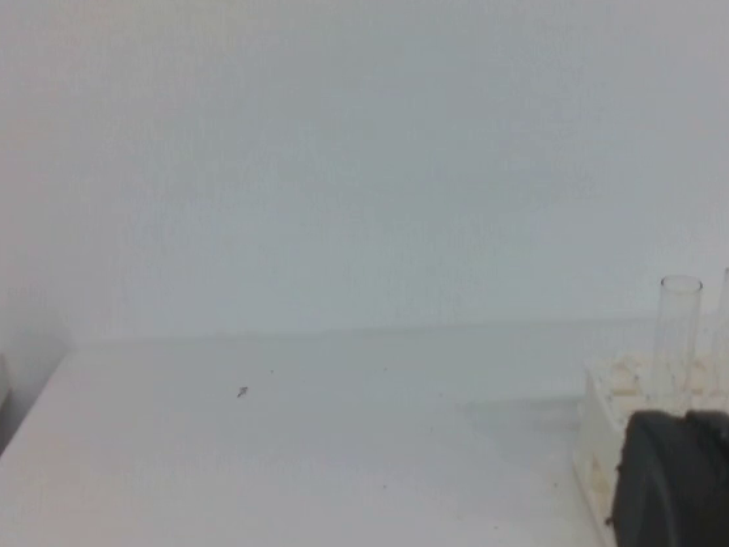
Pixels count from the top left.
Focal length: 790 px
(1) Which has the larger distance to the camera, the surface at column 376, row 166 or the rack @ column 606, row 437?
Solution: The surface at column 376, row 166
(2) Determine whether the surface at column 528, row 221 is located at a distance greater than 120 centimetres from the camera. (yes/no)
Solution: No
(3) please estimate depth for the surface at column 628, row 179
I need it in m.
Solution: Roughly 0.591 metres
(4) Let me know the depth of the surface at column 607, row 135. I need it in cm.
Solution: Roughly 57.7 centimetres
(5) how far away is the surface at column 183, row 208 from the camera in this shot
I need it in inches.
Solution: Roughly 22.9 inches
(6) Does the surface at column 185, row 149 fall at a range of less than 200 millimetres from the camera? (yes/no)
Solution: No
